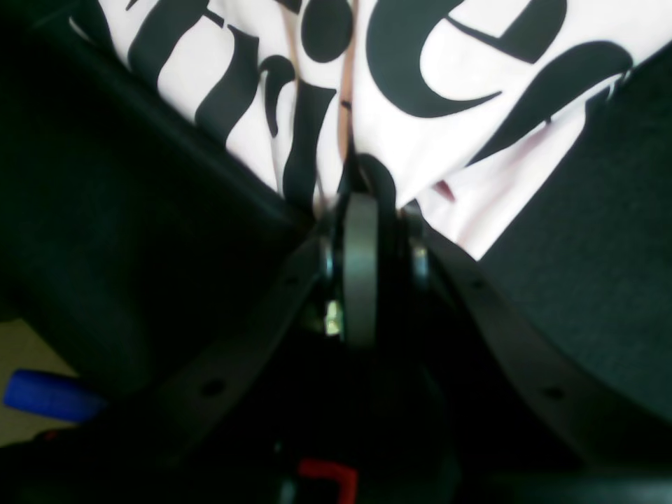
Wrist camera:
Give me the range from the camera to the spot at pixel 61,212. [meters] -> 0.170 m
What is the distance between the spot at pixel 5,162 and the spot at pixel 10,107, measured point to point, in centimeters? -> 2.5 cm
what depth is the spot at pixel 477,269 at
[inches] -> 3.3 in
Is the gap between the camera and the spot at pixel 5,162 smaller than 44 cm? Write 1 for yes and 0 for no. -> 1
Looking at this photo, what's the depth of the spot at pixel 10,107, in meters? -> 0.185 m
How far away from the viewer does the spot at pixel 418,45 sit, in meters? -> 0.115 m
